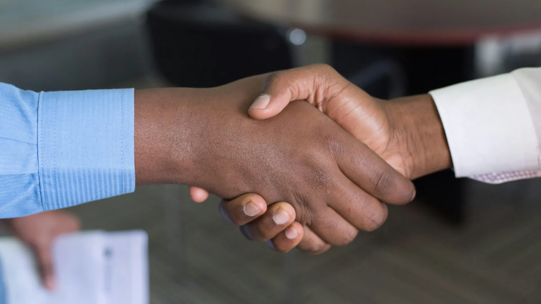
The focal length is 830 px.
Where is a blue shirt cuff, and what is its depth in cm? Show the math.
Location: (85, 146)
Opposite edges: (72, 205), (99, 89)
Apparent size = sqrt((99 - 72)**2 + (205 - 89)**2) = 119 px
Physical size ~ 8.2 cm
Distance = focal length * physical size / apparent size = 830 * 8.2 / 119 = 57.2 cm
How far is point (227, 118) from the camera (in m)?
0.595
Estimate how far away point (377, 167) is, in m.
0.622
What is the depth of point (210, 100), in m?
0.599
